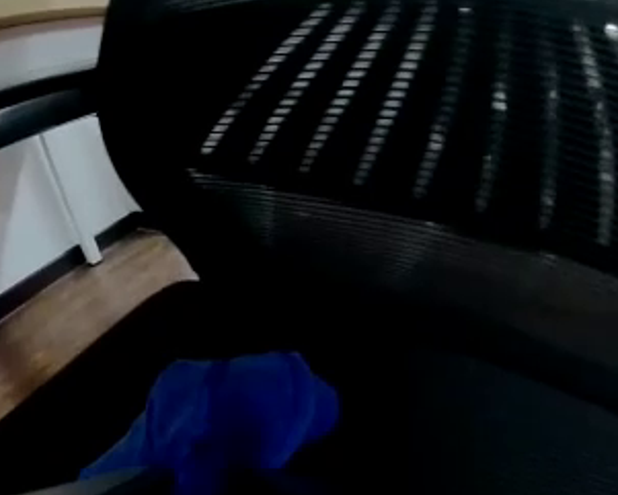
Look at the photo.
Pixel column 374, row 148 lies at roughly 6.7 inches from the camera.
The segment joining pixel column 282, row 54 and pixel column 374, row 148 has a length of 2.8 inches.
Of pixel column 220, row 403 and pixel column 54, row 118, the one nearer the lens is pixel column 220, row 403.
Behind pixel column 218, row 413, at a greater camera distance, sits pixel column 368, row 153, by 3.0 inches.
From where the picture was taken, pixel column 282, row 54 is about 6.5 inches away.
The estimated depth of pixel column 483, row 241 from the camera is 6.6 inches.
